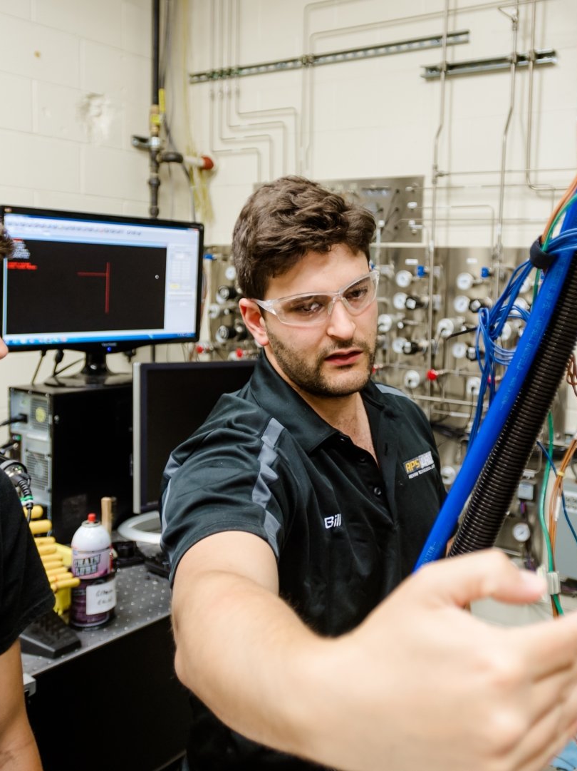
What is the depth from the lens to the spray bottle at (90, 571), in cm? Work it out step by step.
Edge pixels: (93, 513), (93, 627)
Physical size across the line of sight ≈ 25.0 cm
Size in pixels = 627 - 513 = 114 px
Focal length ≈ 750 px
Distance from the camera = focal length * physical size / size in pixels = 750 * 25.0 / 114 = 164.5 cm
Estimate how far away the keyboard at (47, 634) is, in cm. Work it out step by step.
Edge pixels: (19, 638), (80, 638)
Physical size across the line of sight ≈ 12.7 cm
Size in pixels = 80 - 19 = 61 px
Distance from the camera = focal length * physical size / size in pixels = 750 * 12.7 / 61 = 156.1 cm
